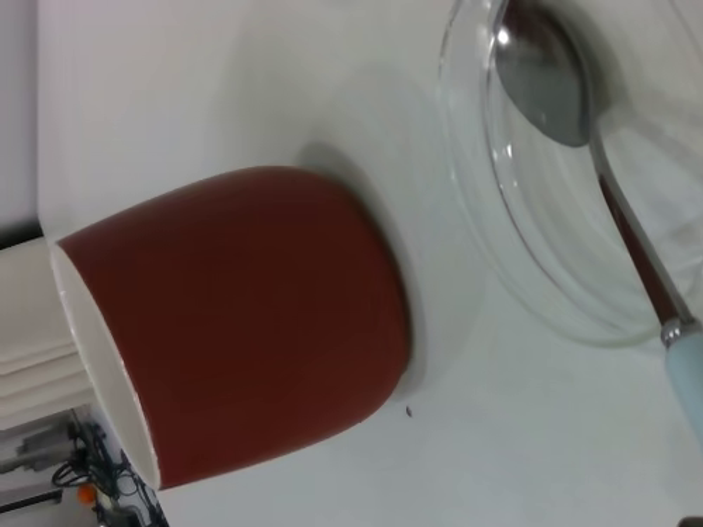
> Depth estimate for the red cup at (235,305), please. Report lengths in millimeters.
About 242 millimeters.
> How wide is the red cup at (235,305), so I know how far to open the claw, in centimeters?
About 11.3 centimeters.
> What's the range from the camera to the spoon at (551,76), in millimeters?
About 170 millimeters.
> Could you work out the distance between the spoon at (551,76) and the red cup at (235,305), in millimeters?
About 116 millimeters.
